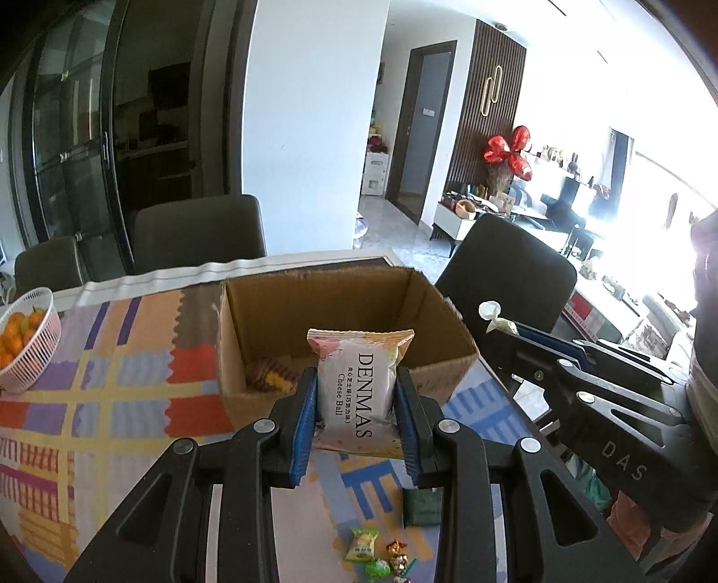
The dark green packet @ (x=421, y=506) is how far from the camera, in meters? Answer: 0.24
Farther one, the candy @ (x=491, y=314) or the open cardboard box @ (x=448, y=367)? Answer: open cardboard box
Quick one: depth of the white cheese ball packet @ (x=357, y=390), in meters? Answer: 0.11
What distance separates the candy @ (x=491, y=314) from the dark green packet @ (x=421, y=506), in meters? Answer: 0.24
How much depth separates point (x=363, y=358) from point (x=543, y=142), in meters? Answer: 2.01
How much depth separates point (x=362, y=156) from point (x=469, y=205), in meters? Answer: 0.86
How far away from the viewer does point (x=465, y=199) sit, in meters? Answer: 2.13
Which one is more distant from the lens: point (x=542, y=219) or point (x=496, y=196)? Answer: point (x=542, y=219)
